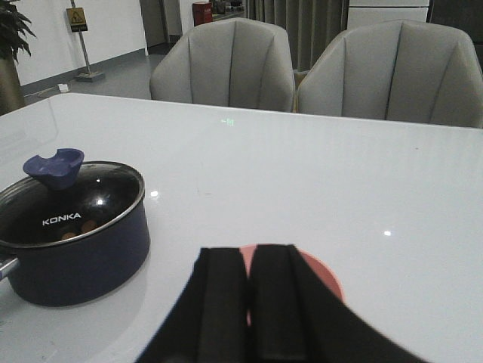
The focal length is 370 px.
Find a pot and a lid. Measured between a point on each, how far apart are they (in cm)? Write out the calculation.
Pot: at (74, 234), depth ~ 36.5 cm
Lid: at (41, 215), depth ~ 38.7 cm
Difference in the image plane ~ 4.6 cm
Depth difference = 38.7 - 36.5 = 2.2 cm
Distance = sqrt(difference in the image plane**2 + depth difference**2) = sqrt(4.6**2 + 2.2**2) = 5.1 cm
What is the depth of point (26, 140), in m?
0.824
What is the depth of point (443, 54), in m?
0.978
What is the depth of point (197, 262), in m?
0.109
